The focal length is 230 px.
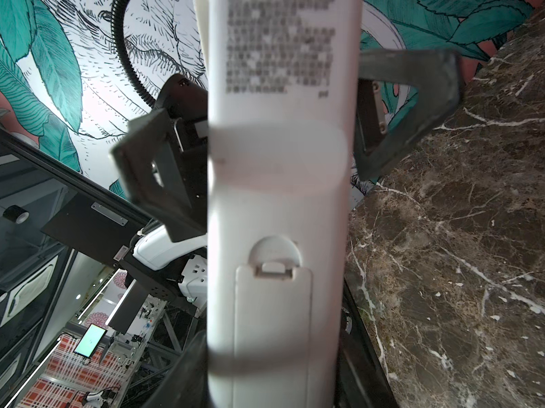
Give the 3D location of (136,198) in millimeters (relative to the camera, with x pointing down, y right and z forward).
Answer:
(-1, -40, 67)

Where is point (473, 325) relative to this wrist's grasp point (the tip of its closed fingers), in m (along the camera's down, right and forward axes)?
(0.090, 0.255, 0.194)

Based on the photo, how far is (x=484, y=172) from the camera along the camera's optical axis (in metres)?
0.38

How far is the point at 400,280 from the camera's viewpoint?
404 millimetres

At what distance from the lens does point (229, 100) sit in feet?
0.24

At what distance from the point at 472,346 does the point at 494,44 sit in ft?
2.09

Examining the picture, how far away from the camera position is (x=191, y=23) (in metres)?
0.51

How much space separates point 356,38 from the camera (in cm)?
7.2

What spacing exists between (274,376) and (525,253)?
0.38m

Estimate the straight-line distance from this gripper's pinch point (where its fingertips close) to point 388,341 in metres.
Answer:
0.36

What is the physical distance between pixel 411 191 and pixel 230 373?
0.53 metres

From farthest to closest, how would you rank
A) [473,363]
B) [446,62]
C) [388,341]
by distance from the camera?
1. [388,341]
2. [473,363]
3. [446,62]

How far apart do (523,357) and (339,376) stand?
0.31 meters

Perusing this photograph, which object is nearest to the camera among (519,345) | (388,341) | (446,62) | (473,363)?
(446,62)

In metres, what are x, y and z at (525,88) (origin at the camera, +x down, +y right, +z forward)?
(-0.184, 0.431, 0.404)

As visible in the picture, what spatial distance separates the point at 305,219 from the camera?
0.07 meters

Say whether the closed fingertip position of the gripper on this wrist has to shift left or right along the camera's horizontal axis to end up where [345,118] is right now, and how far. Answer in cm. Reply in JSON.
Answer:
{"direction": "right", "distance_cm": 2.5}

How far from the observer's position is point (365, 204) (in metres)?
0.60

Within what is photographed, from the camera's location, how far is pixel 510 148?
0.37 m

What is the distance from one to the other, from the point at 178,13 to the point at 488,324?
28.83 inches

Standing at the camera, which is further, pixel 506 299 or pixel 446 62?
pixel 506 299

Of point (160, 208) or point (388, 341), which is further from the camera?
point (388, 341)

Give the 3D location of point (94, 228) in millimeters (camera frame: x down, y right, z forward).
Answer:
(77, -584, 736)

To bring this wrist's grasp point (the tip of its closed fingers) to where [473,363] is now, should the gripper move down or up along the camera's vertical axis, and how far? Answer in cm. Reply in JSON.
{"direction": "down", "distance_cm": 12.3}

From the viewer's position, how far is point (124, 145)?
2.65 inches

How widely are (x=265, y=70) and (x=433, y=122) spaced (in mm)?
57

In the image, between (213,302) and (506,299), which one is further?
(506,299)
